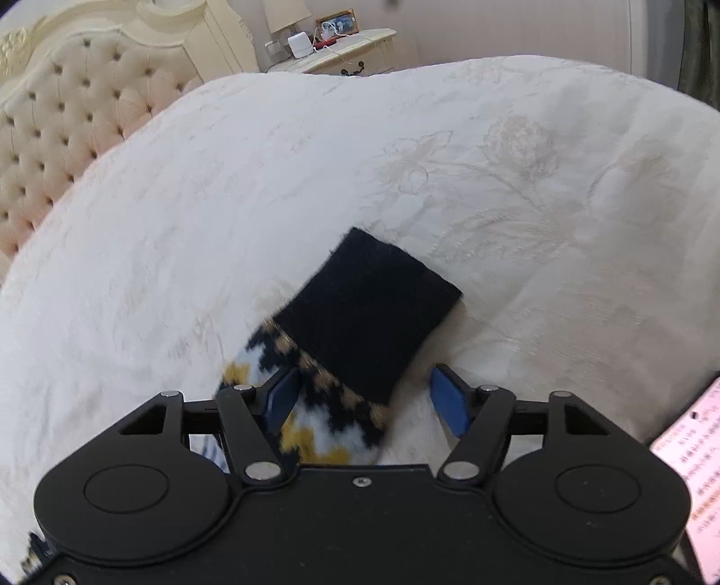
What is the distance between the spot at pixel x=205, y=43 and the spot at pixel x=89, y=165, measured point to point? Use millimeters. Approx. 686 mm.
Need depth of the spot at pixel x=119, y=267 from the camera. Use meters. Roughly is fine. Approx. 0.47 m.
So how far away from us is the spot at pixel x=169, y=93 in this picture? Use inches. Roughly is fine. Approx. 40 in.
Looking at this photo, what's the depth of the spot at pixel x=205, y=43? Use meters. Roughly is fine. Approx. 0.95 m.
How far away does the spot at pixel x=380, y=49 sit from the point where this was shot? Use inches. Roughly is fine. Approx. 44 in.
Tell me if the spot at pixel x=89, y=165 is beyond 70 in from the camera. Nope.
